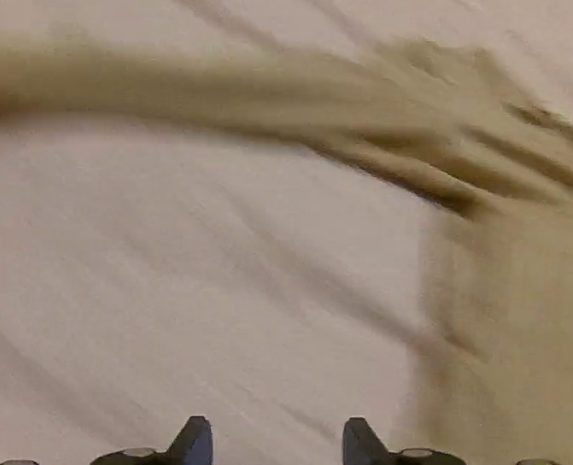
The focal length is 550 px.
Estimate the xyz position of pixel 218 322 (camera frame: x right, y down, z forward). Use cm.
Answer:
(-3.1, 4.1, 24.0)

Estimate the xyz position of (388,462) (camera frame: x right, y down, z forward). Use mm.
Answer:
(20, 45, 98)

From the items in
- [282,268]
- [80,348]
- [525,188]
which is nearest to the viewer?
[80,348]

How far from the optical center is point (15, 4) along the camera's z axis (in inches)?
12.22

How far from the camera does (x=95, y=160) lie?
264mm

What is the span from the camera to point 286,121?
32.9 cm

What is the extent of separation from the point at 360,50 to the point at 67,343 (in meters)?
0.322

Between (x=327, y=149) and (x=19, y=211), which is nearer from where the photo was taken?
(x=19, y=211)

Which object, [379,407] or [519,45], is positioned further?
[519,45]

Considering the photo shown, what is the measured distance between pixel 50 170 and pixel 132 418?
0.430ft

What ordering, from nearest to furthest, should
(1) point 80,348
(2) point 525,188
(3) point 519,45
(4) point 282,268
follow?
(1) point 80,348 < (4) point 282,268 < (2) point 525,188 < (3) point 519,45

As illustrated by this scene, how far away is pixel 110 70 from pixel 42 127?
62 mm

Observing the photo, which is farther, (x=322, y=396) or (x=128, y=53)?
(x=128, y=53)

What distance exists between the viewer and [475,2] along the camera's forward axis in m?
0.567

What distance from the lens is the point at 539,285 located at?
13.15 inches

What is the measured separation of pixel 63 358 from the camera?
20.4 cm

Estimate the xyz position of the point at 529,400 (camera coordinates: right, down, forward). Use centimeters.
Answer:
(14.4, 9.5, 28.2)

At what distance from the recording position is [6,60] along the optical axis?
0.912 feet

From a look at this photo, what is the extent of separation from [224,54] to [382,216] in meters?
0.152

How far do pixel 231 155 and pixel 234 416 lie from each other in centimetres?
14.7

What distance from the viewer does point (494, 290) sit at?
316 millimetres

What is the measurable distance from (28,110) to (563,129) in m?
0.460

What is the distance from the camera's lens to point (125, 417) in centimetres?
20.0
